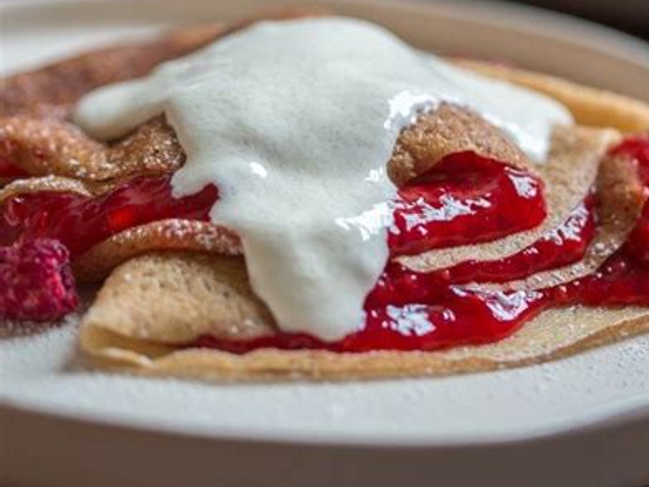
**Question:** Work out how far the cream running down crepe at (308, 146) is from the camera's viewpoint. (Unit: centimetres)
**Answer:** Around 48.6 cm.

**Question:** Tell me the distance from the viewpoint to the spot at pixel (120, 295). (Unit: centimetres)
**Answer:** Around 46.8 cm.

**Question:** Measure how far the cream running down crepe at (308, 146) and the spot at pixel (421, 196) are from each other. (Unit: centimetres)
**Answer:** Around 2.3 cm.

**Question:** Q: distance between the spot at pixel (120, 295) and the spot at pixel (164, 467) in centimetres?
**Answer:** Around 4.0 cm.

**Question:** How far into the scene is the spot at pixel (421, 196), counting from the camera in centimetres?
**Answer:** Around 48.7 cm.

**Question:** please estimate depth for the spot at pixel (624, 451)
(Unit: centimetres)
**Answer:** Around 45.5 cm.

